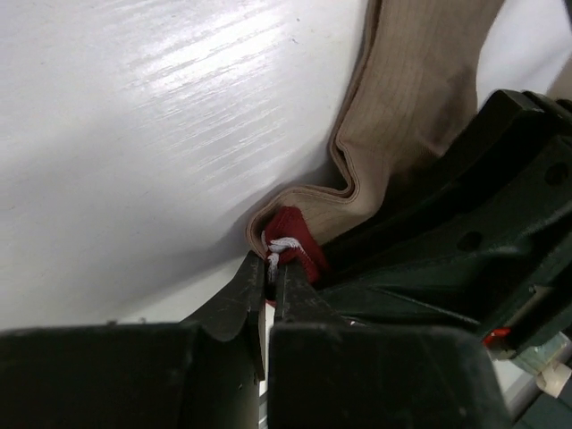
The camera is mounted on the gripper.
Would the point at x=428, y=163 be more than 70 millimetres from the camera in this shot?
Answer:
Yes
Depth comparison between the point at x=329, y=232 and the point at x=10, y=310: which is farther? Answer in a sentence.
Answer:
It would be the point at x=329, y=232.
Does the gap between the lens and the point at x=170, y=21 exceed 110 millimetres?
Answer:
No
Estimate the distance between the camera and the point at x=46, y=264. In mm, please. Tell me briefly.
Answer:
Around 105 millimetres.
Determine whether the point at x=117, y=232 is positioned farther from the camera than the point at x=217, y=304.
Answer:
Yes
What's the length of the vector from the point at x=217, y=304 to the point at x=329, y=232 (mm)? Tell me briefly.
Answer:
roughly 81 millimetres
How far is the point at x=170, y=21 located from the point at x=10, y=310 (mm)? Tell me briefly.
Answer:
approx 97 millimetres
